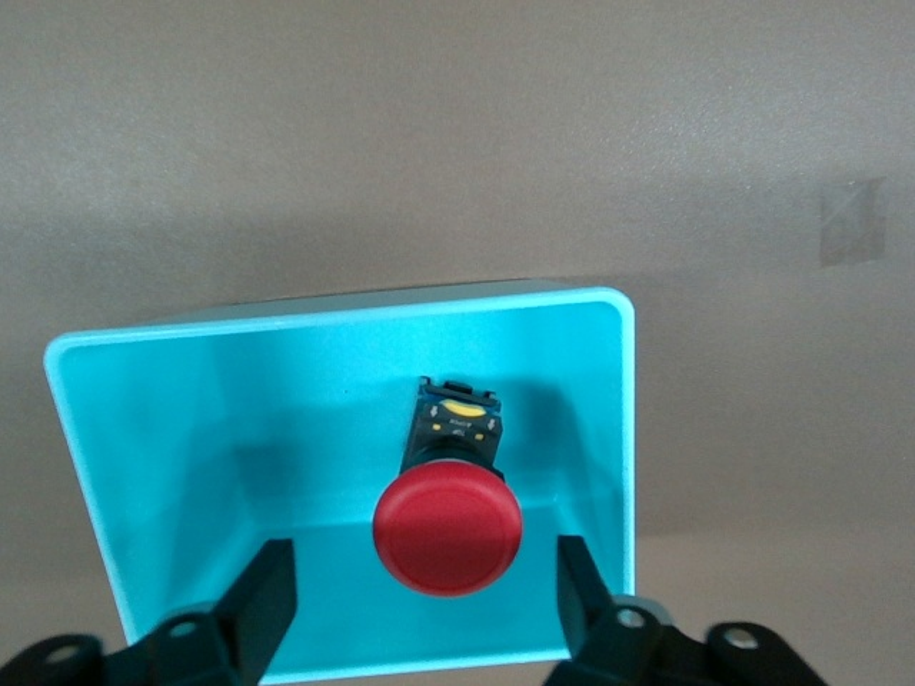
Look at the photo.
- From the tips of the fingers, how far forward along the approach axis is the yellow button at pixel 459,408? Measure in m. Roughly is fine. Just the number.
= 0.01
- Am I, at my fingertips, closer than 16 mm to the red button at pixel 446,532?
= No
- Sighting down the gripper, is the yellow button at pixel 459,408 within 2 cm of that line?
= No
